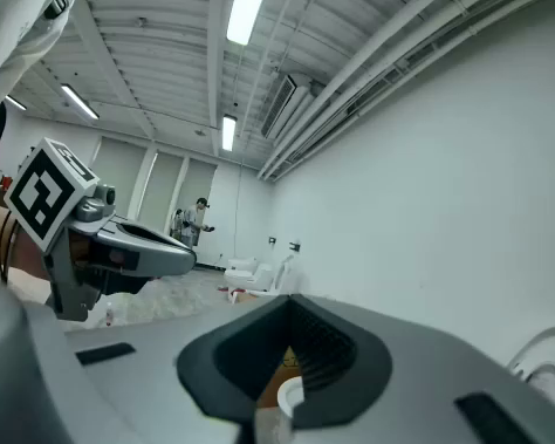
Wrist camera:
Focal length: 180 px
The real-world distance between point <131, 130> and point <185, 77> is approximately 10 feet.
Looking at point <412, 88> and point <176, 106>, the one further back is point <176, 106>.
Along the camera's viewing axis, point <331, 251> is 6 feet out.
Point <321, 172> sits 7 feet from the camera.
